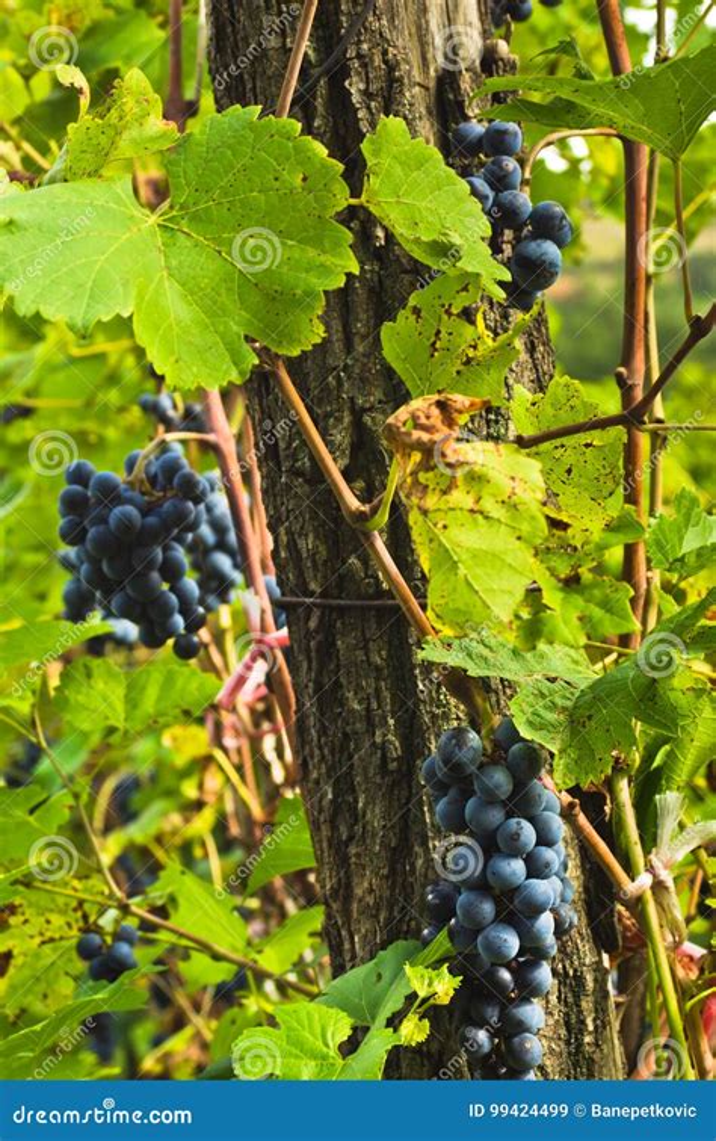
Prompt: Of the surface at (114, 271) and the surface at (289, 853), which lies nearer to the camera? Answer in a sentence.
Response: In this photo, of the surface at (114, 271) and the surface at (289, 853), the one closer to the camera is the surface at (114, 271).

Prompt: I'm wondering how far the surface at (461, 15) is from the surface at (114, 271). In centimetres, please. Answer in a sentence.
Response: The Euclidean distance from the surface at (114, 271) to the surface at (461, 15) measures 23.1 centimeters.

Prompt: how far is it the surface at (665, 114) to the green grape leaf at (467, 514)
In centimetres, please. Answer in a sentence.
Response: The surface at (665, 114) and the green grape leaf at (467, 514) are 20.7 centimeters apart.

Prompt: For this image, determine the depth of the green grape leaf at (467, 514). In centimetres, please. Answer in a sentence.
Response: The green grape leaf at (467, 514) lies at roughly 68.2 centimeters from the camera.

